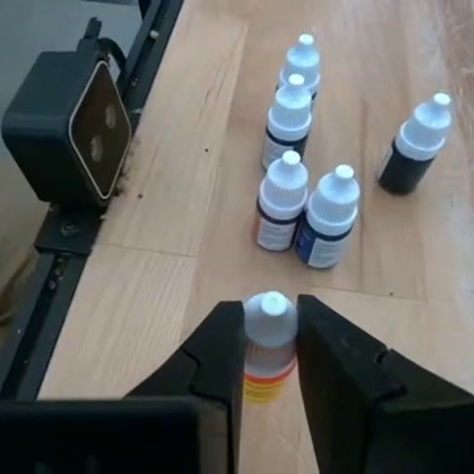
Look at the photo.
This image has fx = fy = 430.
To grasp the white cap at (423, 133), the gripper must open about 1.6 cm.
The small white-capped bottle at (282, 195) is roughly 1.7 cm across.
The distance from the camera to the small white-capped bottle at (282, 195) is 15.0 cm.
